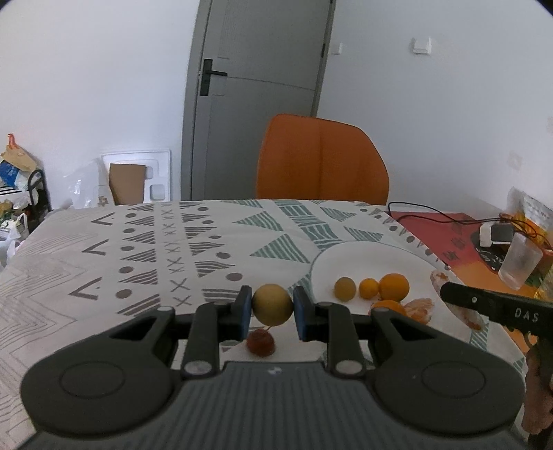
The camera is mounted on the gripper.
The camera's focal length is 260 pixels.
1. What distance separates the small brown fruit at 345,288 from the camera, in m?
0.277
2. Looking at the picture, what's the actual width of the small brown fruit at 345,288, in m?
0.027
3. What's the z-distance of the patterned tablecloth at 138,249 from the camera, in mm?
309
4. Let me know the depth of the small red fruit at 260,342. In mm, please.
209
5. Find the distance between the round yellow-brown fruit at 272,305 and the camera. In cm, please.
12.8
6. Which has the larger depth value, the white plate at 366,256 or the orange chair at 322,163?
orange chair
